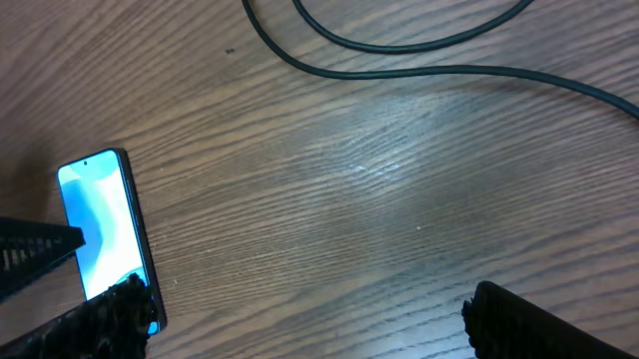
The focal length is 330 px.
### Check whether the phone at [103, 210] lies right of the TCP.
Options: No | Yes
No

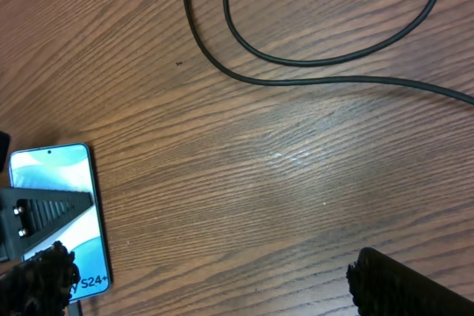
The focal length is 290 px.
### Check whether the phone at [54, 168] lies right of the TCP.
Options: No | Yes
No

